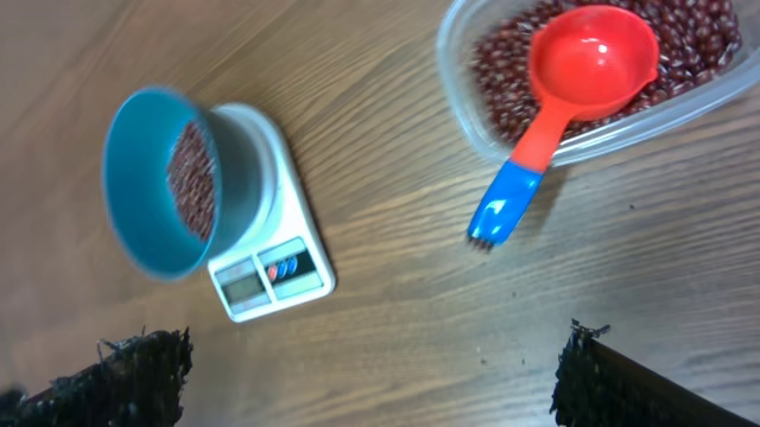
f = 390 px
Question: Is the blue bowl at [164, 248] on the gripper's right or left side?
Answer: Left.

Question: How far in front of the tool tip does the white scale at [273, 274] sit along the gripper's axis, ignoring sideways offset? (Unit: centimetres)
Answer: 25.8 centimetres.

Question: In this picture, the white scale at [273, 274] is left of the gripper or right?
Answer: Left.

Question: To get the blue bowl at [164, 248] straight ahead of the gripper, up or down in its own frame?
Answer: Down.

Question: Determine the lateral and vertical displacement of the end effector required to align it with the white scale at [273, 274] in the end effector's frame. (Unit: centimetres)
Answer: Left 10.7 centimetres, down 15.1 centimetres.

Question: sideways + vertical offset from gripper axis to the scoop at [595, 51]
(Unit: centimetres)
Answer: Right 13.1 centimetres, up 6.3 centimetres.

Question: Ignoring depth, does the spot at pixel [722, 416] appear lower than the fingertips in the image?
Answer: Yes.

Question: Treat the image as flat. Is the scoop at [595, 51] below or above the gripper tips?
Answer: Above.

